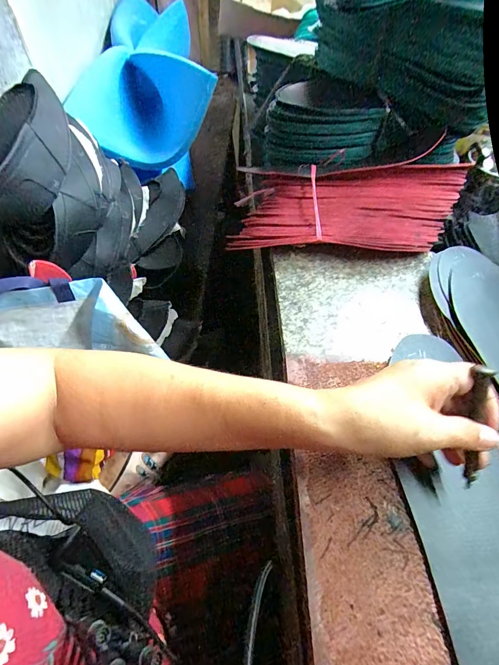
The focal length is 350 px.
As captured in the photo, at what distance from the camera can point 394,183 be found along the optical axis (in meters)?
0.44

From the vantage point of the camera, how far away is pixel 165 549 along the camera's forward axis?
413 millimetres

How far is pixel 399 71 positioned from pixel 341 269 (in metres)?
0.24

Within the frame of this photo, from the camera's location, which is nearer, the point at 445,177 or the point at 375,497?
the point at 375,497

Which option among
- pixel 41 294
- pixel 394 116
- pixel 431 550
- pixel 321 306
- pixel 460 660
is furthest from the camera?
pixel 41 294

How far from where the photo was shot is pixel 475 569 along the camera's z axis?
246mm

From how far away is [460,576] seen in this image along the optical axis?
243 millimetres

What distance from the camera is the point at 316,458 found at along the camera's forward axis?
0.29 m

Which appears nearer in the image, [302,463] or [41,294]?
[302,463]

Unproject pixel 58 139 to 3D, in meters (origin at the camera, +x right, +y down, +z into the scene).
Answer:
(-0.298, -0.302, 0.542)

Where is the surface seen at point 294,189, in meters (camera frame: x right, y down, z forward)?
(0.056, -0.180, 0.437)

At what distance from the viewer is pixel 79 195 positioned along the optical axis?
1.916 ft

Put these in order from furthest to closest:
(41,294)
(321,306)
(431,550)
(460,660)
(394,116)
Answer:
(41,294) → (394,116) → (321,306) → (431,550) → (460,660)

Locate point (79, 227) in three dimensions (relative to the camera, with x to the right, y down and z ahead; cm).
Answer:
(-29.4, -18.2, 60.1)

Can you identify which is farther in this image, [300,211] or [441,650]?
[300,211]

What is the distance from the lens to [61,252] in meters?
0.61

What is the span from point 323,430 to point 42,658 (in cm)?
22.3

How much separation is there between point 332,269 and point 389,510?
0.28m

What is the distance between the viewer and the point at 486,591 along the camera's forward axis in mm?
238

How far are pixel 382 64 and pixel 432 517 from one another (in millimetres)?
490

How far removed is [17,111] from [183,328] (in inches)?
16.84

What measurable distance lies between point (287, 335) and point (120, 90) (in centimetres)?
123.9

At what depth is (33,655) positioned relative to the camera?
20.8cm
